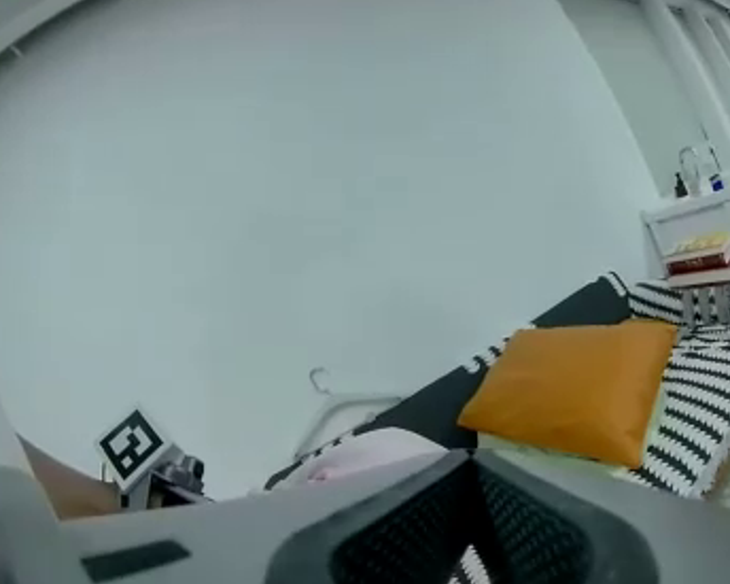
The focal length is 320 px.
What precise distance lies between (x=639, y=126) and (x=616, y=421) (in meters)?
2.134

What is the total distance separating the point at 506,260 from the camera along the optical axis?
3.536 ft

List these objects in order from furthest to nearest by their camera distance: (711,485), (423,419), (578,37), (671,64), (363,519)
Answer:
(671,64)
(578,37)
(423,419)
(711,485)
(363,519)

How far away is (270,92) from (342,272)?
2.254ft

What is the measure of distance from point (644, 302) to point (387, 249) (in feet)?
3.312

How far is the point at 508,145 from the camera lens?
3.674 feet

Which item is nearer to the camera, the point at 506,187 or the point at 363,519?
the point at 363,519

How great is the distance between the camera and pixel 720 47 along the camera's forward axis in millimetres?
1414

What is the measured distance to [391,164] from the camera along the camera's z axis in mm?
1074

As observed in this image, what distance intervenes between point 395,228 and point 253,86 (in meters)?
0.721

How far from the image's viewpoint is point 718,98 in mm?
1384

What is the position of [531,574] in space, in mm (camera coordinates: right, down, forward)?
(40, 81, 65)

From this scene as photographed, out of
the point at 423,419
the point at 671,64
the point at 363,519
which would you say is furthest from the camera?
the point at 671,64

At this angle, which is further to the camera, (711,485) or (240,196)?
(240,196)

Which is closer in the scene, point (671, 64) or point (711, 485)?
point (711, 485)

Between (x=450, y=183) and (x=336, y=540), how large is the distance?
1.153m

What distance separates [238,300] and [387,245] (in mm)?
485

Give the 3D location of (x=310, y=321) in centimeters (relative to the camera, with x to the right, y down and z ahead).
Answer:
(-16.5, 8.9, 101.5)

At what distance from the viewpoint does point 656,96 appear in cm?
150.5

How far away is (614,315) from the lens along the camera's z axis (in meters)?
0.973

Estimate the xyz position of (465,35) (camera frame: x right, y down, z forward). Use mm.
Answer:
(364, -1148, 1151)

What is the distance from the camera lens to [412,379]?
40.11 inches

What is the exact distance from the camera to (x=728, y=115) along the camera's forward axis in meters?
1.390
